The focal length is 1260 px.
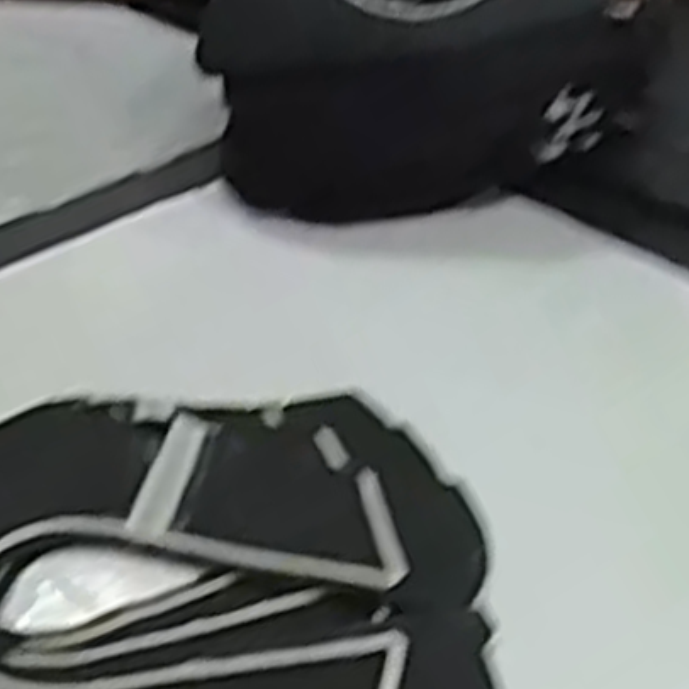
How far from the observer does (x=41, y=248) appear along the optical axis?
24.51 inches

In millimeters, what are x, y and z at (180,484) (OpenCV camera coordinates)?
(-61, 53, 473)

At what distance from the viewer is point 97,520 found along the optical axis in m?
0.459

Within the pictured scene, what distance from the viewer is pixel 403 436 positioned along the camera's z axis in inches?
19.74

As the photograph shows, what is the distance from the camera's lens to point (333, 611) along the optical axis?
422mm

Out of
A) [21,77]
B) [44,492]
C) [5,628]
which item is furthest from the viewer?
[21,77]

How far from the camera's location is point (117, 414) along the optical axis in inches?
19.98

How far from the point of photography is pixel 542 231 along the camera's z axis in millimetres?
641

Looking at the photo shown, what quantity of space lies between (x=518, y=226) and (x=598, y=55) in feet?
0.349

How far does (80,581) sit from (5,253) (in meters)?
0.229

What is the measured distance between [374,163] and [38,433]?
238 millimetres

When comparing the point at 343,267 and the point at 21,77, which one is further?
the point at 21,77

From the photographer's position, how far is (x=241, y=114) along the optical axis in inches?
25.83

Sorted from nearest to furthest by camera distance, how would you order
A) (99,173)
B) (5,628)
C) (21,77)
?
(5,628), (99,173), (21,77)

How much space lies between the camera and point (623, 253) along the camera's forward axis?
621 millimetres

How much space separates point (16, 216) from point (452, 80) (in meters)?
0.233

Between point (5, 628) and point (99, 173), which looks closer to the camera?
point (5, 628)

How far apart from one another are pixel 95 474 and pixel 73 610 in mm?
63

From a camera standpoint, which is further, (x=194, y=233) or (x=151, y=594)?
(x=194, y=233)

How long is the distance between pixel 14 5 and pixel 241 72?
31.4 cm

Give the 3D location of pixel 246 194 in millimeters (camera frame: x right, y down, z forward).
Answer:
(-50, -77, 654)

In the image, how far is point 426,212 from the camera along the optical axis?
66.2 centimetres

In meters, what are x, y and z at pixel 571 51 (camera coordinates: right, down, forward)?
(0.117, -0.151, 0.652)
